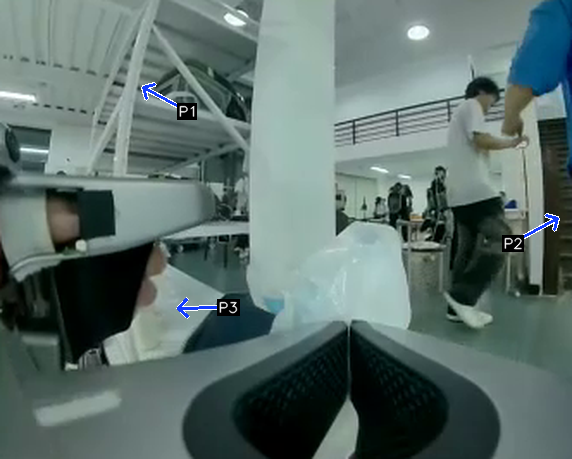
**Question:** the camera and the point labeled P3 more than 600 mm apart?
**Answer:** yep

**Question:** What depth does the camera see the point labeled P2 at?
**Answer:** 1324 mm

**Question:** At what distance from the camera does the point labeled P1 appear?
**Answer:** 1448 mm

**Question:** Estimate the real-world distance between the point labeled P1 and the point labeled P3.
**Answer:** 1287 mm

